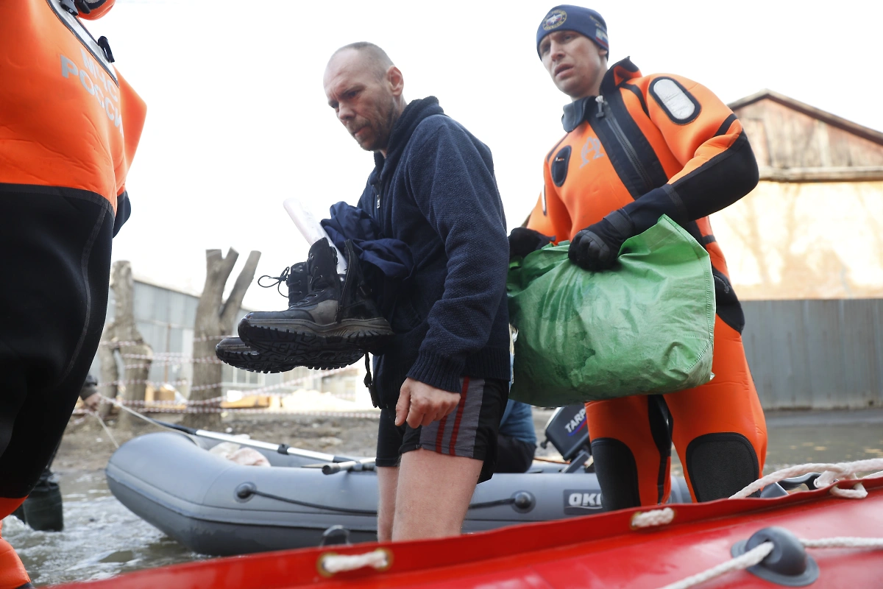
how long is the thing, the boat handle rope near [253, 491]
Best guess, 115.2 centimetres.
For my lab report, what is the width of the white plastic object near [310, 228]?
Approximately 5.0 centimetres.
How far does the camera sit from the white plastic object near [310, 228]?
Depth: 201.8 centimetres.
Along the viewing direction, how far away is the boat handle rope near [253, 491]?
About 351.4 centimetres.
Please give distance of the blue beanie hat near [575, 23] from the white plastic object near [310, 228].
About 96.9 centimetres.
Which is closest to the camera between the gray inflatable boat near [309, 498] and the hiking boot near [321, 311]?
The hiking boot is closest.
